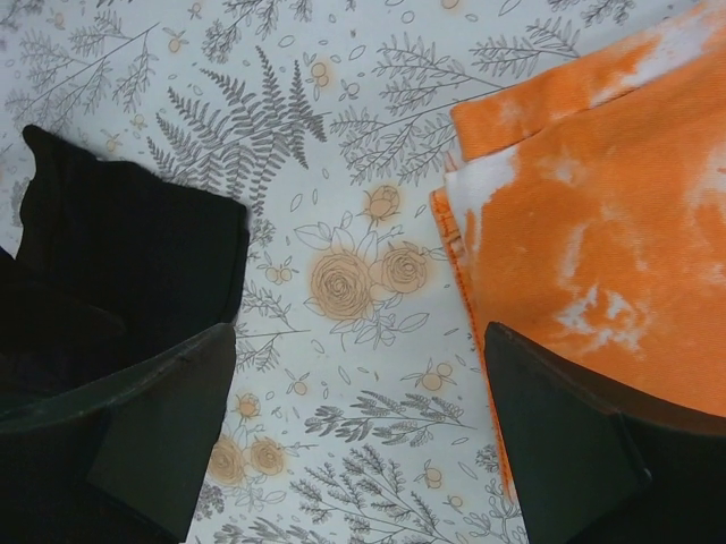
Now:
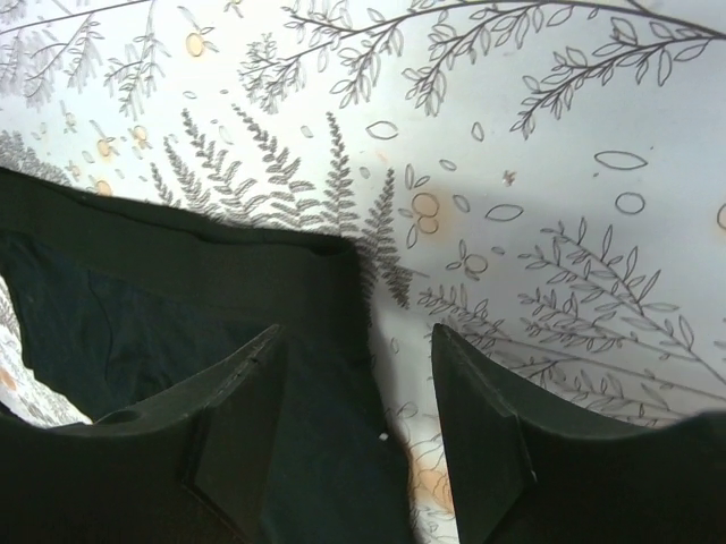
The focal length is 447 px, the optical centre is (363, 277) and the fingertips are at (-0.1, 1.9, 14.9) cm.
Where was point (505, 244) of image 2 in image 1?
[363, 69]
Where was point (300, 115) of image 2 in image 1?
[240, 55]
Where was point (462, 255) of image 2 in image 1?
[344, 88]
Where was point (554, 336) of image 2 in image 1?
[405, 107]
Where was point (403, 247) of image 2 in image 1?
[313, 102]
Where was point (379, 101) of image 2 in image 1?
[281, 27]
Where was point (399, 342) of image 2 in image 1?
[327, 169]
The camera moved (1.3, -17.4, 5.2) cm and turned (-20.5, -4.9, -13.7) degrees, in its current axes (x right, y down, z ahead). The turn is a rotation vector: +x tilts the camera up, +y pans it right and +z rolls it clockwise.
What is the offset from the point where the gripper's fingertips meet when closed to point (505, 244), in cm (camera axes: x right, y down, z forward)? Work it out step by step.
Same point in image 1: (363, 69)
Lens distortion: small
Corrected for the turn = (363, 69) rotated by (20.5, 4.9, 13.7) degrees = (494, -165)
Shift in y = -165 - 244 = -409 px
Pixels from centre = -165 - 277 = -442 px
Depth = (focal length * move down - pixels from centre * move ahead) / shift = (447 * (-17.4) - (-442) * 5.2) / (-409) = (-7777.8 - (-2298.4)) / (-409) = -5479.4 / (-409) = 13.4 cm
Right of the camera = (x - centre x) * depth / focal length = (505 - 363) * 13.4 / 447 = 4.3 cm
Down from the camera = (y - centre y) * depth / focal length = (244 - 277) * 13.4 / 447 = -1.0 cm
Offset = (right, down, depth) - fingertips = (4.3, -1.0, 13.4) - (-0.1, 1.9, 14.9) = (4.4, -2.9, -1.5) cm
Between the fingers? no
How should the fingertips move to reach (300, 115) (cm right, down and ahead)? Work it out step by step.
Same point in image 1: (240, 55)
Lens distortion: small
Corrected for the turn = (240, 55) rotated by (20.5, 4.9, 13.7) degrees = (343, -221)
Shift in y = -221 - 115 = -336 px
Pixels from centre = -221 - 277 = -498 px
Depth = (focal length * move down - pixels from centre * move ahead) / shift = (447 * (-17.4) - (-498) * 5.2) / (-336) = (-7777.8 - (-2589.6)) / (-336) = -5188.2 / (-336) = 15.4 cm
Right of the camera = (x - centre x) * depth / focal length = (300 - 363) * 15.4 / 447 = -2.2 cm
Down from the camera = (y - centre y) * depth / focal length = (115 - 277) * 15.4 / 447 = -5.6 cm
Offset = (right, down, depth) - fingertips = (-2.2, -5.6, 15.4) - (-0.1, 1.9, 14.9) = (-2.1, -7.5, 0.5) cm
Between the fingers? no
